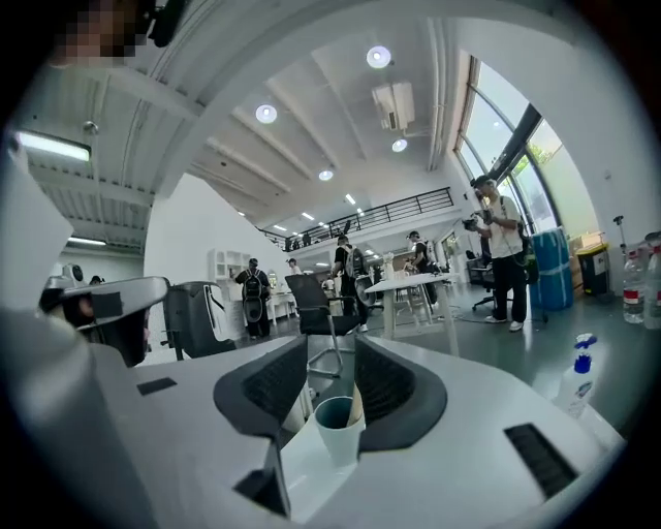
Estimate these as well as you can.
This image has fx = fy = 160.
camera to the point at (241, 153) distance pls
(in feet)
15.0

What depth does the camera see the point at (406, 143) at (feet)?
12.9

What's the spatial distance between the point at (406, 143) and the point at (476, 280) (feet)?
15.4

